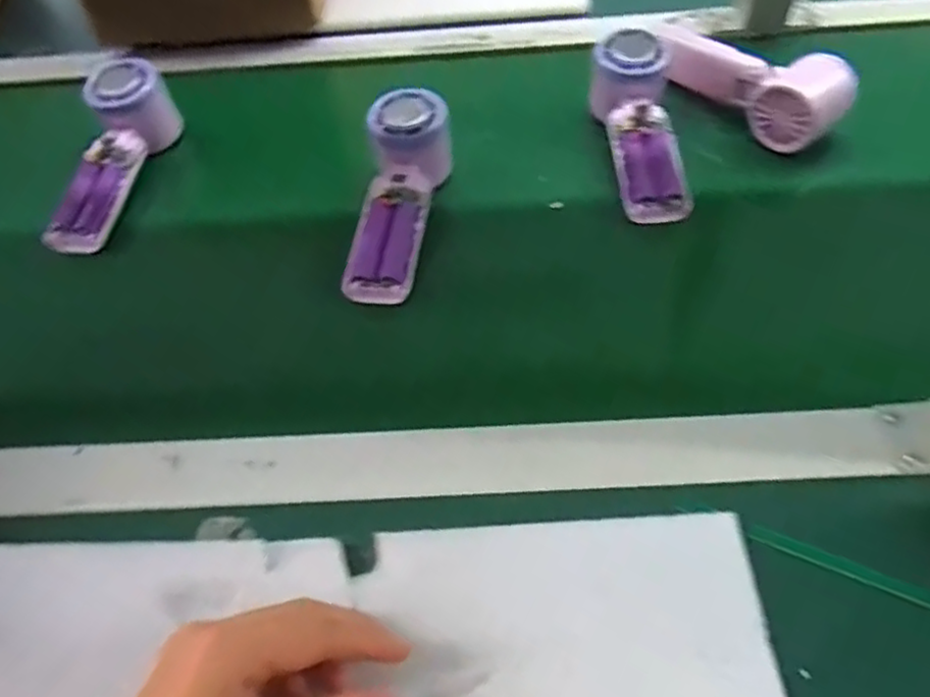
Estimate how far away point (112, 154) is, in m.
0.534
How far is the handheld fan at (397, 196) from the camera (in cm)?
50.7
